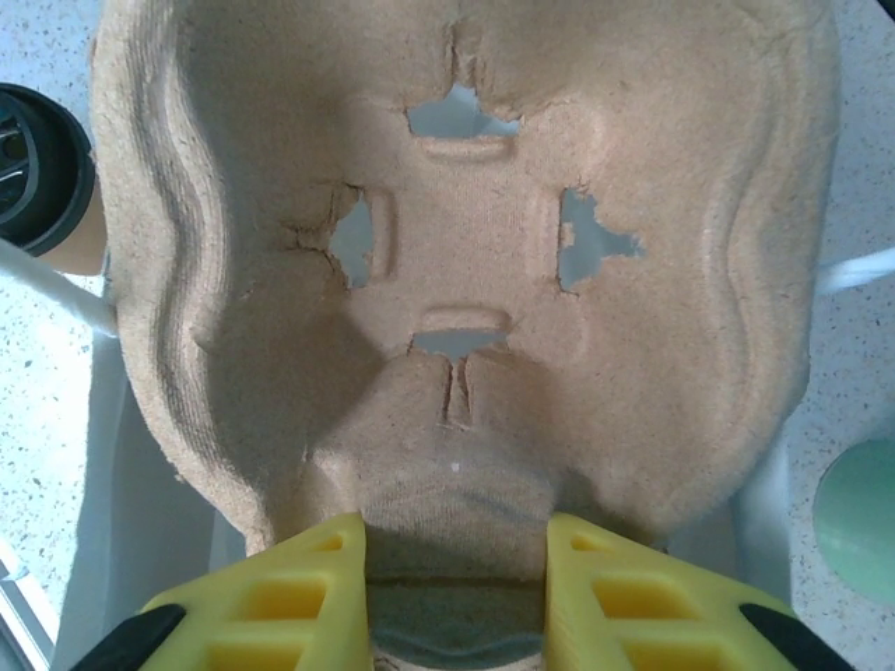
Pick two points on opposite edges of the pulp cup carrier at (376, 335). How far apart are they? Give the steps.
Real span ≈ 10.3 cm
Edges: (122, 335), (807, 335)
Apparent span = 807 - 122 = 685 px
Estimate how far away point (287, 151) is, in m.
0.090
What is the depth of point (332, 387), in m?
0.097
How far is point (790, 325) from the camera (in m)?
0.081
